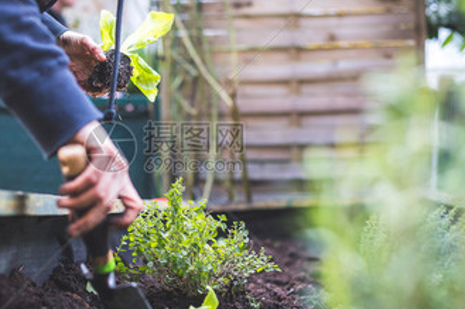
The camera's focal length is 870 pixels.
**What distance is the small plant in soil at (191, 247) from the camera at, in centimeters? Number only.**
129.0

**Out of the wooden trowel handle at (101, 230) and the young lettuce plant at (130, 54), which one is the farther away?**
young lettuce plant

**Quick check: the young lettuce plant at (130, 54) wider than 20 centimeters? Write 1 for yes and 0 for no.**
0

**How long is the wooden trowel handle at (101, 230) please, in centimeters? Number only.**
14.9

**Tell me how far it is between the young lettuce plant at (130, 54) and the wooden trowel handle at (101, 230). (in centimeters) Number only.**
54.1

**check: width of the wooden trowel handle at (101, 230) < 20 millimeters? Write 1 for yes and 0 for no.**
0

